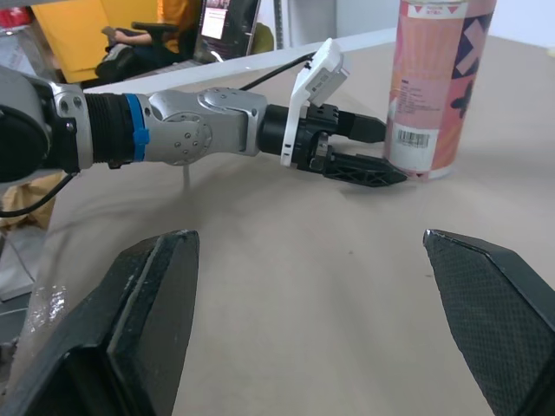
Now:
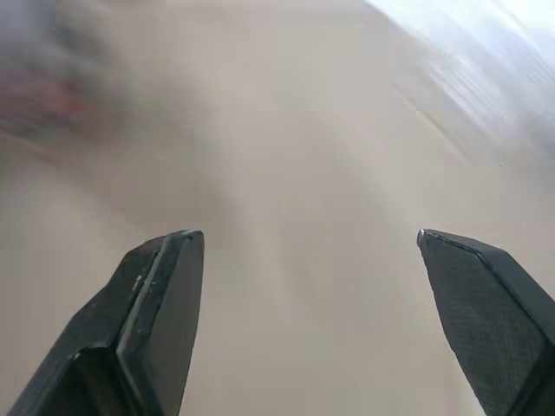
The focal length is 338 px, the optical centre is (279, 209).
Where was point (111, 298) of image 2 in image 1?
on the gripper
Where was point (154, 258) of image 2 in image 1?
on the gripper
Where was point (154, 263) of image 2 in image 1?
on the gripper
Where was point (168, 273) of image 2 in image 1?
on the gripper
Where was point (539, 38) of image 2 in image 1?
out of view
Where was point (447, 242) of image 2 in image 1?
on the gripper
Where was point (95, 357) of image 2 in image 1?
on the gripper
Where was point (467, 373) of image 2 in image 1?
on the gripper
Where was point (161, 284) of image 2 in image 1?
on the gripper
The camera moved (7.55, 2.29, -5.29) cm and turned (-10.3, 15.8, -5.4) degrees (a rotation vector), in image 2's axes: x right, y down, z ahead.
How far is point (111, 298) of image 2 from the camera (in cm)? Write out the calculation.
Match in image 1: it moves with the camera, so can't triangulate
Depth ≈ 6.2 cm
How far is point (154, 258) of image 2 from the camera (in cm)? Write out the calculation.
Match in image 1: it moves with the camera, so can't triangulate
Depth ≈ 7.2 cm
